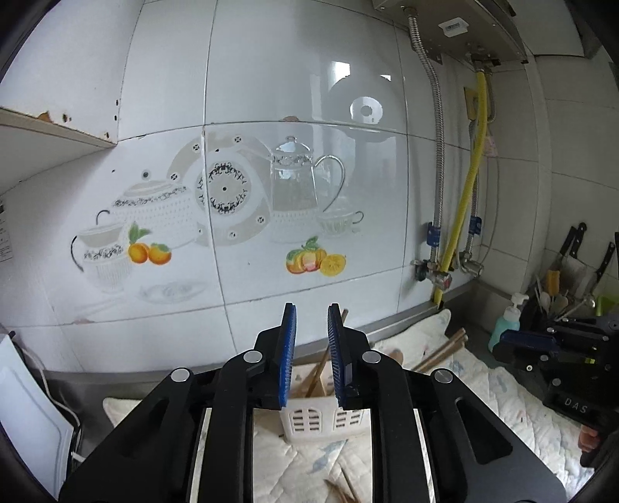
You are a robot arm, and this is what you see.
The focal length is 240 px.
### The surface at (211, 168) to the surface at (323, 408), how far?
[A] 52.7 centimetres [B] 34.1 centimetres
[B]

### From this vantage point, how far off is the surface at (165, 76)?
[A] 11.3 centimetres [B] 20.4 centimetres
[B]

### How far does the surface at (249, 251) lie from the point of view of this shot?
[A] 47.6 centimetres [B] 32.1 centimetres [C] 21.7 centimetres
[B]

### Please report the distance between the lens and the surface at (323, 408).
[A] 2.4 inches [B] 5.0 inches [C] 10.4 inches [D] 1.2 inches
[C]

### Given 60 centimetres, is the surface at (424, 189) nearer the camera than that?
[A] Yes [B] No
[A]

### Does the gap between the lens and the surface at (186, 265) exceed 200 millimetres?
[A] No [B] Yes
[B]

